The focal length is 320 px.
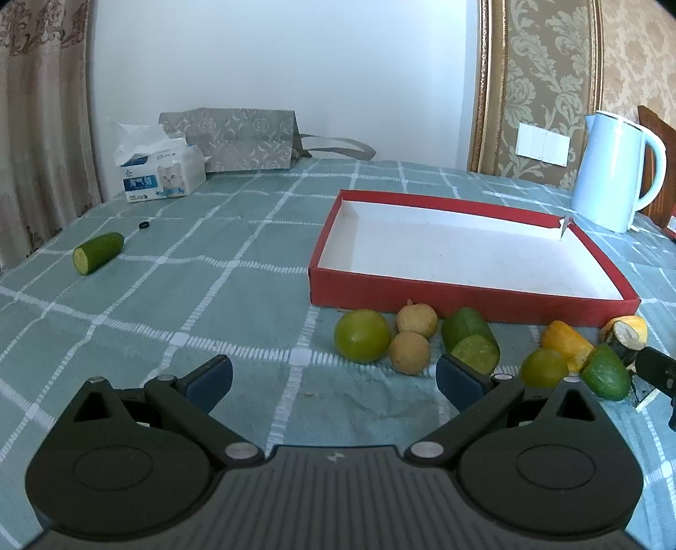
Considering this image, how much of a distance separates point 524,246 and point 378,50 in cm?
65.9

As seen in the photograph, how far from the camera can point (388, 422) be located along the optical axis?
0.517 feet

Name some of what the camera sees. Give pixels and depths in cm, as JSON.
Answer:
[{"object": "red box", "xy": [465, 296], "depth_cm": 21.4}]

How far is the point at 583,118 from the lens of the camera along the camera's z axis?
58.6 centimetres

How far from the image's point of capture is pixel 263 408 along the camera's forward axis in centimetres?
16.2

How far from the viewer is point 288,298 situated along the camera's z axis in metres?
0.250

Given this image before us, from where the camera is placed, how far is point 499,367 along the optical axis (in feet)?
0.613

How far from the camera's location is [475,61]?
57.8cm

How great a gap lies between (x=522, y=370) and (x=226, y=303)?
22.0cm

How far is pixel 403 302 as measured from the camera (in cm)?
22.6

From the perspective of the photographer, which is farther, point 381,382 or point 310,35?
point 310,35

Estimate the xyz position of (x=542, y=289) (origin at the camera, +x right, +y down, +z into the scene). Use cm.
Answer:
(20.2, 0.7, 26.2)

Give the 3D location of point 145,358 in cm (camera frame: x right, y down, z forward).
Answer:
(-13.2, 5.2, 18.5)

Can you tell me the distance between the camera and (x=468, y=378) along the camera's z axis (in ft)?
0.340

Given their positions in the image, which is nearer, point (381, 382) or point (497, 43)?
point (381, 382)

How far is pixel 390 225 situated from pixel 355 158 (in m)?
0.380

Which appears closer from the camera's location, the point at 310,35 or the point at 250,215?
the point at 250,215

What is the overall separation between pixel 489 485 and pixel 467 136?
83.3 cm
